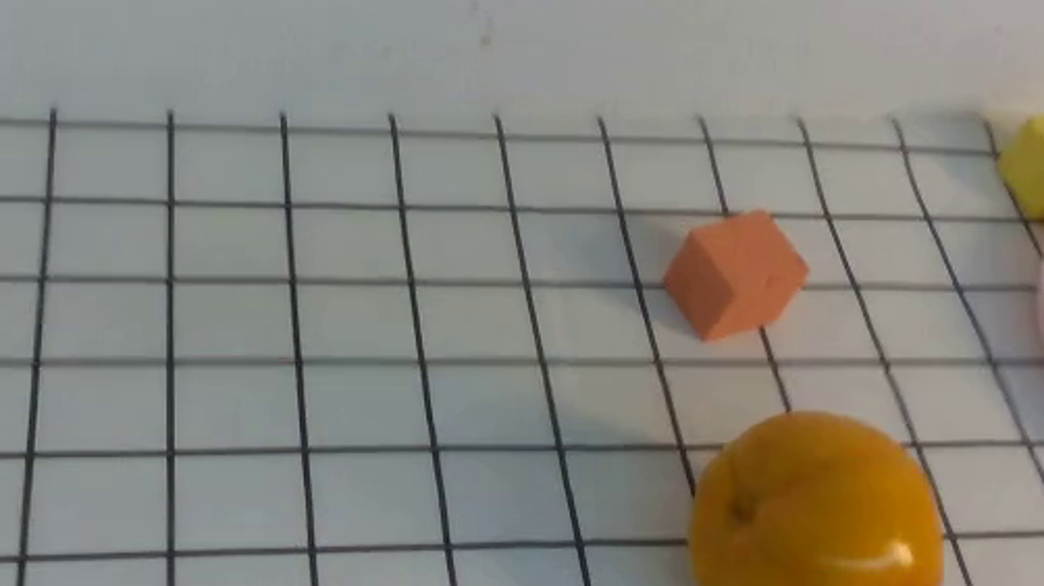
Q: How wide does the orange cube measure?
A: around 2 in
Q: Please tell me the depth of the orange cube as seen from the camera.
A: around 21 in
